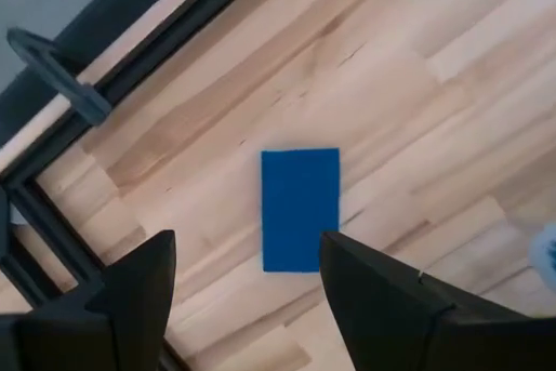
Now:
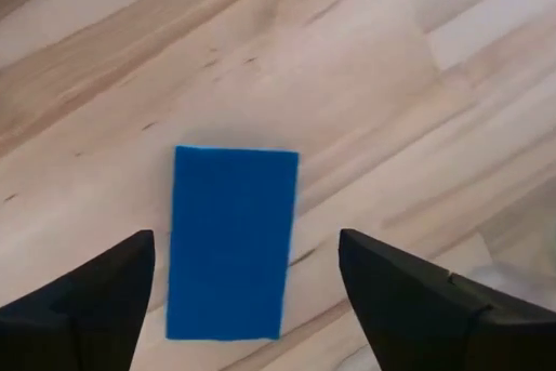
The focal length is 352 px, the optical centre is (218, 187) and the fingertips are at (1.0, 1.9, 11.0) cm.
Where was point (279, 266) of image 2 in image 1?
[334, 224]
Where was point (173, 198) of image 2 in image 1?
[261, 183]
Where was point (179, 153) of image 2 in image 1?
[263, 155]
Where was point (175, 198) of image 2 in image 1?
[263, 183]
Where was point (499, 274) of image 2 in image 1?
[513, 228]
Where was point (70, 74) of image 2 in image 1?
[196, 117]
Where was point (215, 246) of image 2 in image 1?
[290, 212]
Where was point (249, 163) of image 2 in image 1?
[306, 159]
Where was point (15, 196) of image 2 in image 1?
[171, 188]
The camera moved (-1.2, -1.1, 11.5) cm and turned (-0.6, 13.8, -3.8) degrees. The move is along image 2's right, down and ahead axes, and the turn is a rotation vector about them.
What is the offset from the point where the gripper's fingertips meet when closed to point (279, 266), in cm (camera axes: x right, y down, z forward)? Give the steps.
Match in image 1: (334, 224)
Lens distortion: small
Without the rotation = (334, 224) rotated by (0.6, -13.8, 3.8) degrees = (243, 223)
Shift in y = 223 - 266 = -43 px
Pixels from centre = 223 - 187 = 36 px
Depth = (focal length · move down - pixels from centre · move ahead) / shift = (352 · (-1.1) - 36 · 11.5) / (-43) = (-387.2 - 414) / (-43) = -801.2 / (-43) = 18.6 cm
Right of the camera = (x - centre x) · depth / focal length = (279 - 218) · 18.6 / 352 = 3.2 cm
Down from the camera = (y - centre y) · depth / focal length = (266 - 187) · 18.6 / 352 = 4.2 cm
Offset = (right, down, depth) - fingertips = (3.2, 4.2, 18.6) - (1.0, 1.9, 11.0) = (2.2, 2.3, 7.6) cm
Between the fingers? no
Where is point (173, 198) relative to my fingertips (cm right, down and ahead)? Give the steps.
Match in image 1: (261, 183)
Lens distortion: small, but the shift is too small to rely on once the turn is undone
Depth ≈ 17.3 cm
Right of the camera = (x - centre x) · depth / focal length = (173 - 218) · 17.3 / 352 = -2.2 cm
Down from the camera = (y - centre y) · depth / focal length = (198 - 187) · 17.3 / 352 = 0.5 cm
Offset = (right, down, depth) - fingertips = (-2.2, 0.5, 17.3) - (1.0, 1.9, 11.0) = (-3.2, -1.4, 6.3) cm
Between the fingers? no
